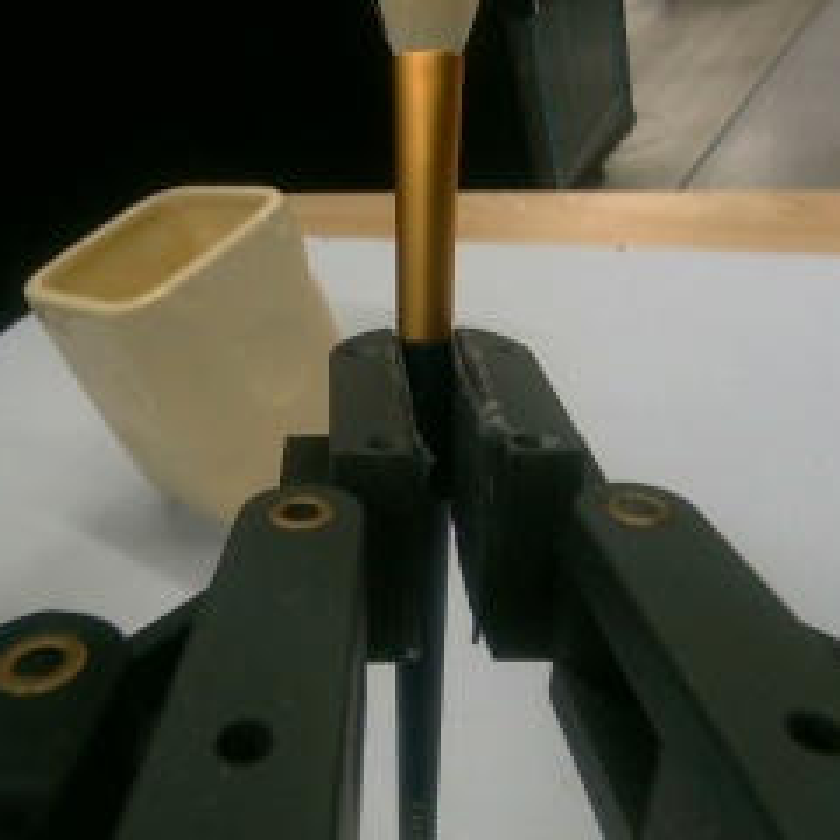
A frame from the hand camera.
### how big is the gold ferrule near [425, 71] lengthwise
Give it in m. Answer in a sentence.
The longest side of the gold ferrule near [425, 71] is approximately 0.03 m.

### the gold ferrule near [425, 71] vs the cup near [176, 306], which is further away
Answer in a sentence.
Of the pair the gold ferrule near [425, 71] and the cup near [176, 306], the one farther out is the cup.

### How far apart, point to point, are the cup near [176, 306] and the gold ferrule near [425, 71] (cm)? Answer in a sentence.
In the real scene, the cup near [176, 306] and the gold ferrule near [425, 71] are separated by 17 cm, point to point.

